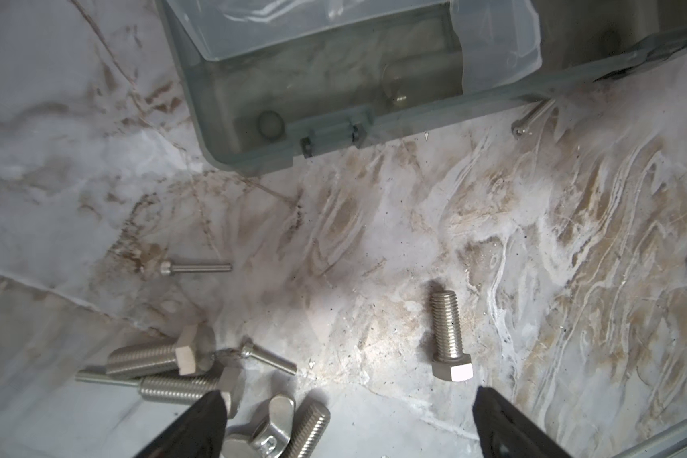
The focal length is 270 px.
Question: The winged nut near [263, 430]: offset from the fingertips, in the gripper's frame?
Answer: 50 millimetres to the left, 68 millimetres down, 36 millimetres forward

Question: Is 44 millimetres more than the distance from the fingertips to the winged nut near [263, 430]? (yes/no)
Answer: no

